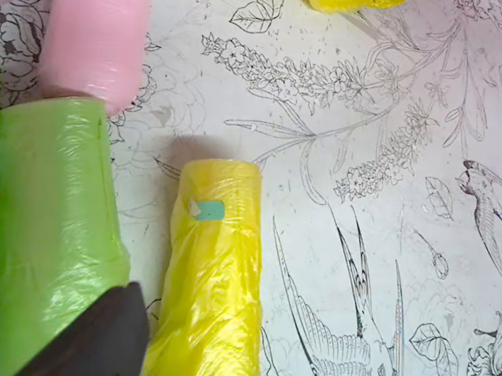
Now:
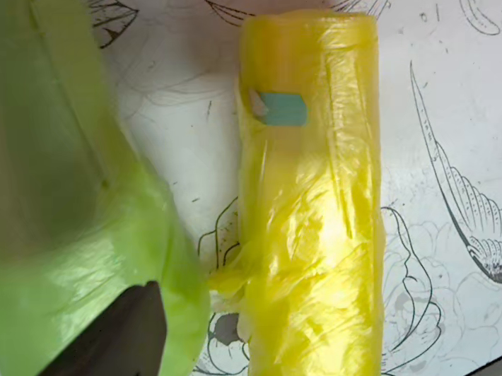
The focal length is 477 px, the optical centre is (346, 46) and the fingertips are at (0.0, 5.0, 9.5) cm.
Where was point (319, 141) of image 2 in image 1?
[230, 230]
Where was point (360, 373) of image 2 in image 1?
out of view
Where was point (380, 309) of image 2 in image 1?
[258, 369]
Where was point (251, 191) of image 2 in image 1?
[180, 272]
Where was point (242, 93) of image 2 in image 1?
[183, 204]
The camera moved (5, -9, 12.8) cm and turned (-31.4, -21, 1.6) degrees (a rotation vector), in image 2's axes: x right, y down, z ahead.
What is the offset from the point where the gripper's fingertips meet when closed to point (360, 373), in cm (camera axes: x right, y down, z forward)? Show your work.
In image 1: out of view, so can't triangulate
Depth ≈ 16.9 cm
Right of the camera ≈ 0.5 cm
Down from the camera ≈ 10.9 cm
Offset = (right, down, depth) - fingertips = (0.5, 10.9, 16.9) - (0.0, 5.0, 9.5) = (0.5, 5.9, 7.4) cm
Would closing now pinch that exact spot? no
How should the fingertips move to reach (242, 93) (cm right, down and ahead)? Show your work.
In image 1: (183, 204)
Lens distortion: small, but non-square pixels can throw off triangulation
Depth ≈ 16.4 cm
Right of the camera = (x - centre x) * depth / focal length = (242 - 346) * 16.4 / 477 = -3.6 cm
Down from the camera = (y - centre y) * depth / focal length = (93 - 46) * 16.4 / 477 = 1.6 cm
Offset = (right, down, depth) - fingertips = (-3.6, 1.6, 16.4) - (0.0, 5.0, 9.5) = (-3.6, -3.4, 6.9) cm
Would closing now pinch that exact spot? no
